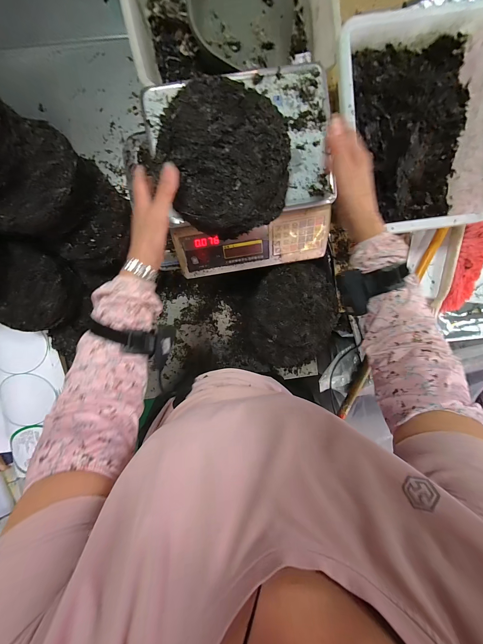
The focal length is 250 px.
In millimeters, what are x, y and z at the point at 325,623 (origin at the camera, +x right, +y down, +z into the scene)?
(49, 174, 142)

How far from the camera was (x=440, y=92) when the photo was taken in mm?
450

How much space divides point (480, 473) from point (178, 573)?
244 millimetres

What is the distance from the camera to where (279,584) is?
0.512 ft

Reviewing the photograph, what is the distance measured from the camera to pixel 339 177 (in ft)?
1.144

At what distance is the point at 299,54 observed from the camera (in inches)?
21.68

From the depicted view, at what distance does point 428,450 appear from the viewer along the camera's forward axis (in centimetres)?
23.7

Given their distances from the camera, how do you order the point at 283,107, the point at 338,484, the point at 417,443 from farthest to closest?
the point at 283,107
the point at 417,443
the point at 338,484

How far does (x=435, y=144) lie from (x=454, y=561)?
2.169 feet

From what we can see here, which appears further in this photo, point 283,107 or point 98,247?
point 98,247

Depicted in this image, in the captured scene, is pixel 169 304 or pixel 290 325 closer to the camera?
pixel 290 325

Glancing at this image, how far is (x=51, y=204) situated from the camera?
0.469 meters

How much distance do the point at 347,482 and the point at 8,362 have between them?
0.887 m

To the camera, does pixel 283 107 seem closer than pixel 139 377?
No

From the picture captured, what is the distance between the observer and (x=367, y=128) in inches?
18.73

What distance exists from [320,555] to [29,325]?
727 millimetres

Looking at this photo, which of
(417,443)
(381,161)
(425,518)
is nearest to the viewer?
(425,518)

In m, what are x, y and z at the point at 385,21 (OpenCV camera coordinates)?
(0.248, -0.516, 0.424)

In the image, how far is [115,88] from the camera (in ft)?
2.149

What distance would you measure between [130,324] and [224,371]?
0.823 ft

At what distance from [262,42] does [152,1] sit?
251 mm

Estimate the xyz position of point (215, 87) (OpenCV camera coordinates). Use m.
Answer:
(-0.037, -0.338, 0.356)

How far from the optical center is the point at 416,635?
0.445 feet
